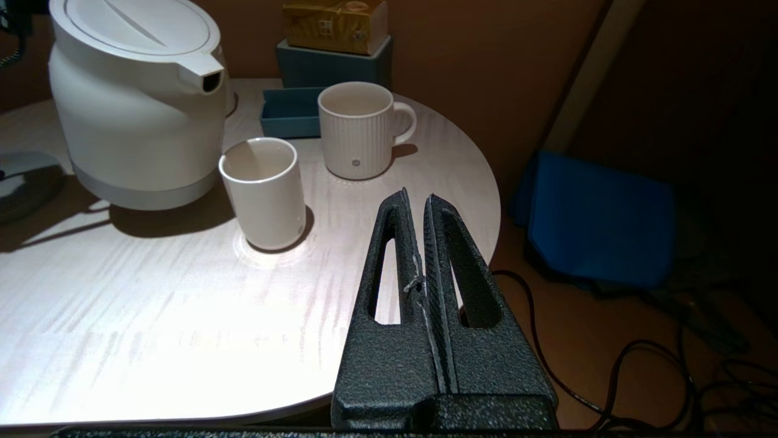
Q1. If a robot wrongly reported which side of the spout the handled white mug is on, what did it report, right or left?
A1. left

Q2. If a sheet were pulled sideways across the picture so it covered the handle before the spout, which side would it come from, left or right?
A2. right

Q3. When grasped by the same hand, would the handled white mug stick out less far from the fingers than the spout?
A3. no

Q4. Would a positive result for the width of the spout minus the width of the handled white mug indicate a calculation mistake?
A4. yes

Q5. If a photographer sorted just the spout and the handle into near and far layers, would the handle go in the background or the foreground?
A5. the background

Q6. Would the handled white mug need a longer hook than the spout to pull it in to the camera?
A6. yes

